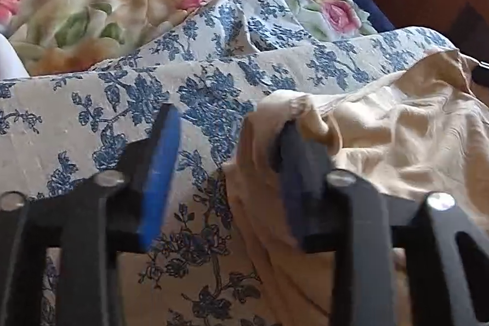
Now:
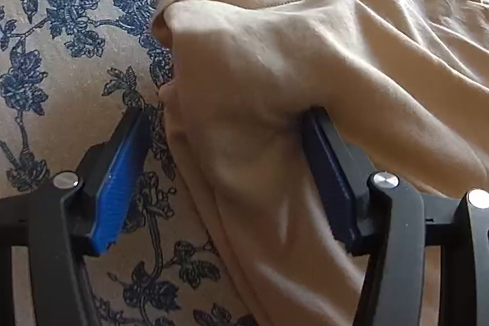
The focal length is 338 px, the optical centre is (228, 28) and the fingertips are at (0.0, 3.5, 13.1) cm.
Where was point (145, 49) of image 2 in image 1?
[206, 136]
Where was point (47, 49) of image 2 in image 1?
[131, 133]
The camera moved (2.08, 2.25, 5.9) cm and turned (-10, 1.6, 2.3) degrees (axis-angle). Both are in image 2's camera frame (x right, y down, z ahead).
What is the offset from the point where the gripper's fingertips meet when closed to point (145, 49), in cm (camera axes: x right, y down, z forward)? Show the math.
In image 1: (206, 136)
Lens distortion: small
With the camera's turn undone = (206, 136) rotated by (10, -1.6, -2.3) degrees = (201, 75)
Parallax in x = 201 − 145 = 56 px
Pixels from centre = 201 − 228 = -27 px
Depth = (focal length × move right − pixels from centre × move ahead) ÷ parallax = (338 × 2.08 − (-27) × 5.9) ÷ 56 = (703.04 − (-159.3)) ÷ 56 = 862.34 ÷ 56 = 15.4 cm
Right of the camera = (x − centre x) × depth ÷ focal length = (145 − 228) × 15.4 ÷ 338 = -3.8 cm
Down from the camera = (y − centre y) × depth ÷ focal length = (49 − 28) × 15.4 ÷ 338 = 1.0 cm
Offset = (right, down, depth) − fingertips = (-3.8, 1.0, 15.4) − (0.0, 3.5, 13.1) = (-3.8, -2.5, 2.3) cm
If I closed now, would that point be between the fingertips? no
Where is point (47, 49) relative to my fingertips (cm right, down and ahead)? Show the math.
In image 1: (131, 133)
Lens distortion: too large to triangulate
Estimated depth ≈ 13.9 cm
Right of the camera ≈ -8.3 cm
Down from the camera ≈ 1.0 cm
Offset = (right, down, depth) − fingertips = (-8.3, 1.0, 13.9) − (0.0, 3.5, 13.1) = (-8.3, -2.5, 0.8) cm
If I closed now, would that point be between the fingertips? no
